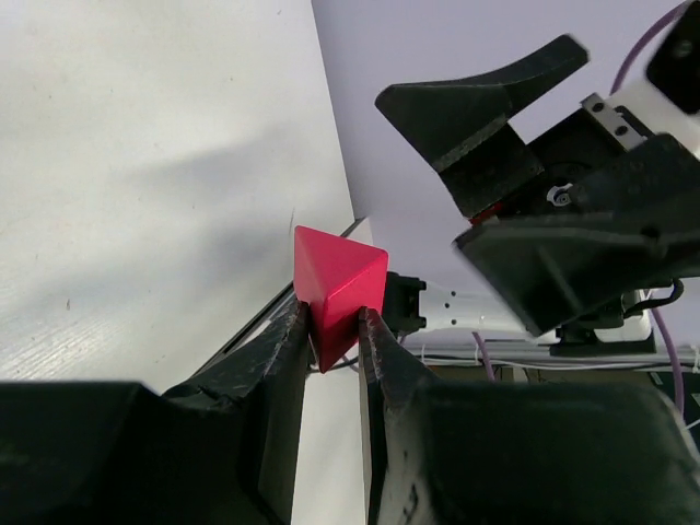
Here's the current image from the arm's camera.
Q: Distance of the point at (x=607, y=319) from the lens?
a) 69mm
b) 322mm
c) 193mm
d) 116mm
A: b
Q: Estimate, in the real 3D scene, the distance from the point at (x=343, y=182) to the point at (x=189, y=265).
a) 1212mm
b) 422mm
c) 715mm
A: b
Q: Taking the point at (x=233, y=499) as the closer one, how much farther is the point at (x=189, y=265)?
a) 136mm
b) 209mm
c) 323mm
A: c
Q: Who's closer to the camera, the point at (x=223, y=123) or the point at (x=346, y=218)?
a) the point at (x=346, y=218)
b) the point at (x=223, y=123)
A: b
Q: camera to the point at (x=343, y=182) distance pls
a) 1933mm
b) 475mm
c) 759mm
d) 1211mm
A: c
Q: Can you tell how far the point at (x=441, y=372) is from the camera?
a) 810mm
b) 3387mm
c) 1656mm
A: a
